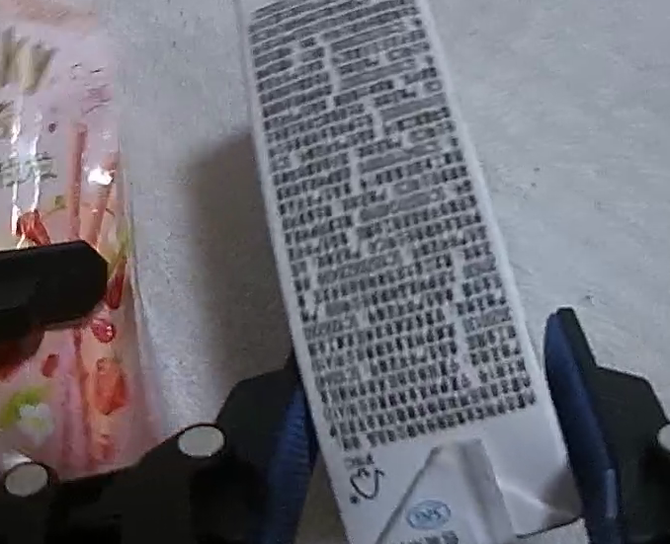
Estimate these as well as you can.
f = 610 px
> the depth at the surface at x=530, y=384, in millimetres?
I'd say 92 mm.
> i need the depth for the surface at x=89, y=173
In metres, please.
Close to 0.141 m.
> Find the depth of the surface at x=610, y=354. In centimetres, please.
Depth: 13.8 cm.
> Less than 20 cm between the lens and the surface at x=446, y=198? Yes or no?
Yes.
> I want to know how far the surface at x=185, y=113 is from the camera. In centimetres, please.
Depth: 17.3 cm.
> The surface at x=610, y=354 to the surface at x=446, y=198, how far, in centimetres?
Roughly 7.1 cm.
